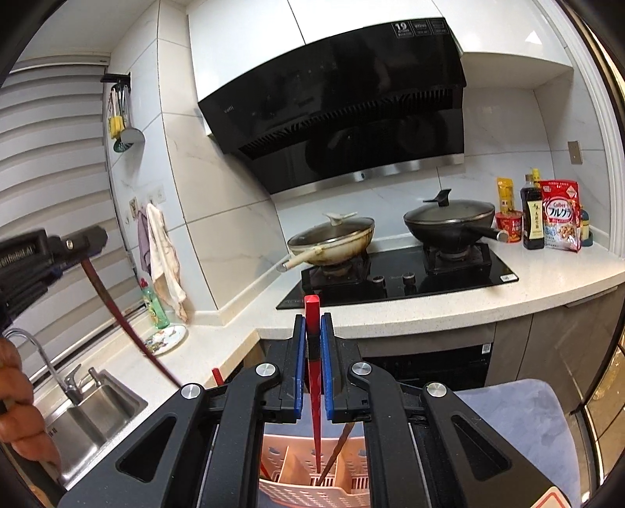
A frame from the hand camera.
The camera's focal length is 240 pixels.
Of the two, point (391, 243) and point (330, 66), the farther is point (391, 243).
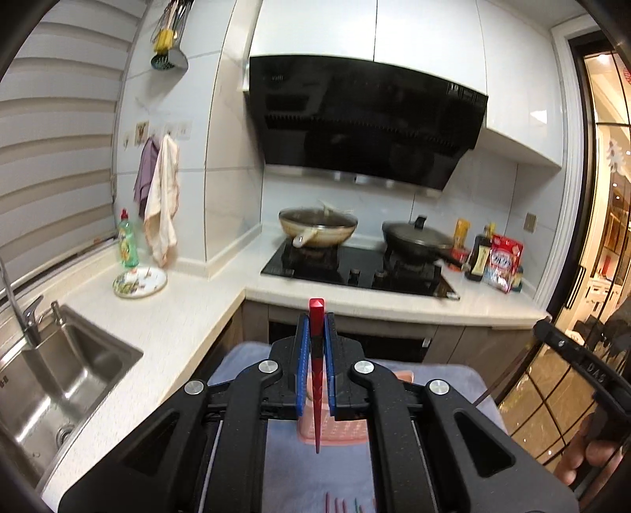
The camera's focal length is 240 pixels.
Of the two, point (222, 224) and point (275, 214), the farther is point (275, 214).
